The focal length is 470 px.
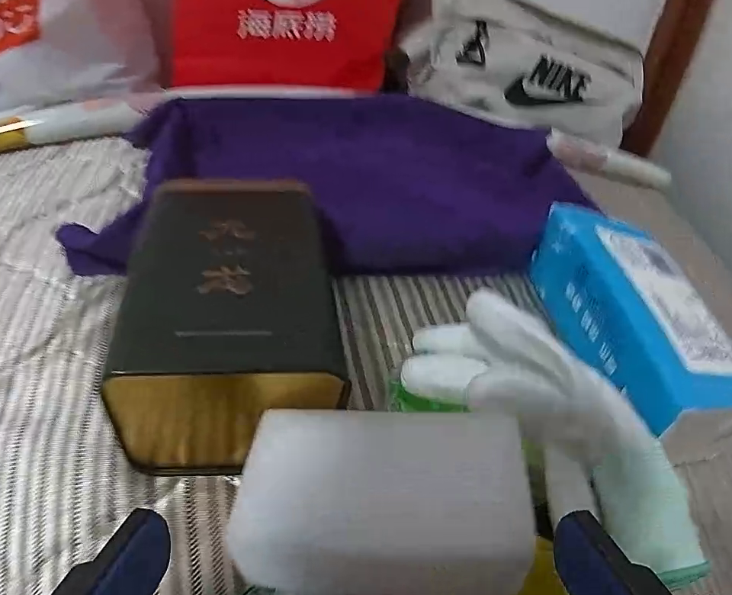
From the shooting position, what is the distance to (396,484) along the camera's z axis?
10.8 cm

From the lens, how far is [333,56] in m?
0.456

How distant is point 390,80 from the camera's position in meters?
0.545

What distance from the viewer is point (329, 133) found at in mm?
402

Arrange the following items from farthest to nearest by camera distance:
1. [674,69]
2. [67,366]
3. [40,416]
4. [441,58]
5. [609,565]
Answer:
[674,69]
[441,58]
[67,366]
[40,416]
[609,565]

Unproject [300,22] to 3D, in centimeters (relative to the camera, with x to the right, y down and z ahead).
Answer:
(-6.5, -28.8, 42.2)

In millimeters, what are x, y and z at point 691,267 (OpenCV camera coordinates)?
(344, -48, 413)

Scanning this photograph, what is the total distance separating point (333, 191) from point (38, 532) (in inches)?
10.96

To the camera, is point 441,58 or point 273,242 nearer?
point 273,242

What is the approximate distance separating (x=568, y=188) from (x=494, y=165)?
0.072 m

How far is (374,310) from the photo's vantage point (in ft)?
0.820

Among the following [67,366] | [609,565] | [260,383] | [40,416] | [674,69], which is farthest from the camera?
[674,69]

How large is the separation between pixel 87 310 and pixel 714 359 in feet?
1.051

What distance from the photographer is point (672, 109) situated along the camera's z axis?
2.120 feet

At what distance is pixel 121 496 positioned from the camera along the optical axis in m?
0.147

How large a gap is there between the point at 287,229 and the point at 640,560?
0.592 ft

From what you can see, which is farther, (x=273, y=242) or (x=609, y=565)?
(x=273, y=242)

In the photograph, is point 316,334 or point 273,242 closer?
point 316,334

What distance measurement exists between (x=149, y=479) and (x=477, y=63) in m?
0.503

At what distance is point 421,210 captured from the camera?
1.085 ft

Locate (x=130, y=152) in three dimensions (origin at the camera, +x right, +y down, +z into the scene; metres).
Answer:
(-0.197, -0.131, 0.353)

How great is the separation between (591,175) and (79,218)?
1.788 ft

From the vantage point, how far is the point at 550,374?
15.3 centimetres
